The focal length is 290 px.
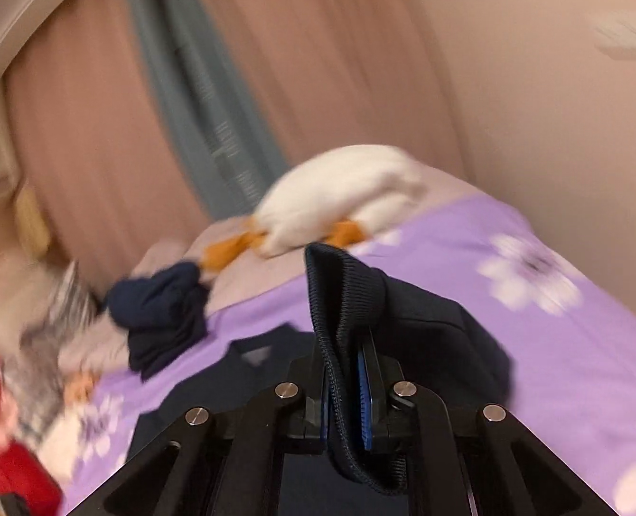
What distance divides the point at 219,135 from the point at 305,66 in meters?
0.48

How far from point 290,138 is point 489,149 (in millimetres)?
858

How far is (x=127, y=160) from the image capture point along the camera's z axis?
3.738ft

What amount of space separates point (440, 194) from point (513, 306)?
0.47 meters

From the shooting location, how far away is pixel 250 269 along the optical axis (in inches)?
34.38

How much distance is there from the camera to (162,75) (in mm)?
982

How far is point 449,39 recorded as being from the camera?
0.86 metres

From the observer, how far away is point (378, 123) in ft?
3.96

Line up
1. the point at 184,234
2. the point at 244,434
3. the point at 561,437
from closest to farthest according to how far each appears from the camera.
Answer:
the point at 244,434, the point at 561,437, the point at 184,234

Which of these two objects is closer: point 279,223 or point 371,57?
point 279,223

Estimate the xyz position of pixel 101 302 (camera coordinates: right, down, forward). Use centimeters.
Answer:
(-120.0, 23.7, 127.8)

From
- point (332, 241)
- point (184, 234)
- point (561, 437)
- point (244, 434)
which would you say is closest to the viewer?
point (244, 434)

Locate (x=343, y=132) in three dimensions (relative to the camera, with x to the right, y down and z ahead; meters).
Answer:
(0.106, -0.558, 1.221)

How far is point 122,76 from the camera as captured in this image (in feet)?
3.08

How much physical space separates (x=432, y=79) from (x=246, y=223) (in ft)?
3.66

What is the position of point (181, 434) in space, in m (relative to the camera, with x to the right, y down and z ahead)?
(-0.038, 0.048, 0.063)

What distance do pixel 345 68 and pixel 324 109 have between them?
0.702ft

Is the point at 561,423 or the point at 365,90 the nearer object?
the point at 561,423

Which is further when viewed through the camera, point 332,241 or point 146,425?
point 332,241

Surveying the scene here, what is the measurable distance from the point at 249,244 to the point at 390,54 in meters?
1.03

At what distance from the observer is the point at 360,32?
99.8 centimetres

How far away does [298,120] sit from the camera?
1175 millimetres

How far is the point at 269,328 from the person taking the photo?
26.88 inches
